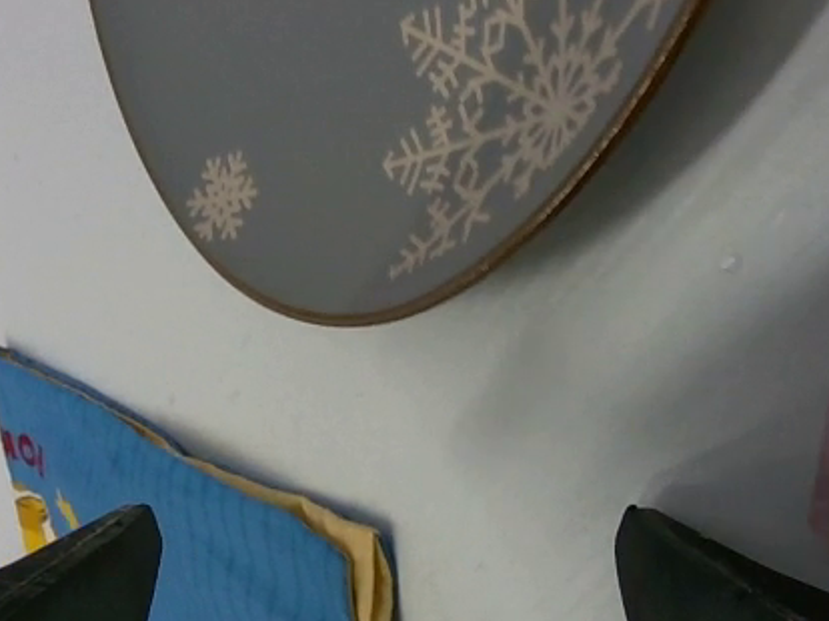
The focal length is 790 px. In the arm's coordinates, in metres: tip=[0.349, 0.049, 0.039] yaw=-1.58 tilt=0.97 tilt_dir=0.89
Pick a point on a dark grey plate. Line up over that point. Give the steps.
Dark grey plate: pixel (361, 115)
Going straight down, the gripper lands at: (515, 473)
Offset right in the picture ≈ -0.040 m
Offset up in the picture ≈ 0.075 m
Picture right, in the arm's axes = (cos(yaw), sin(yaw)) = (cos(-1.58), sin(-1.58)) = (-0.009, -1.000)
Picture up, in the arm's axes = (-sin(yaw), cos(yaw)) = (1.000, -0.009)
Move = offset right × picture right + offset up × picture up = -0.040 × (-0.009, -1.000) + 0.075 × (1.000, -0.009) = (0.075, 0.039) m
Target = tip + move = (0.349, 0.049) + (0.075, 0.039) = (0.424, 0.088) m
Distance to move = √(0.075² + 0.039²) = 0.085 m
Lined up before the move (within 0.02 m)? 0.085 ≥ 0.02, so no
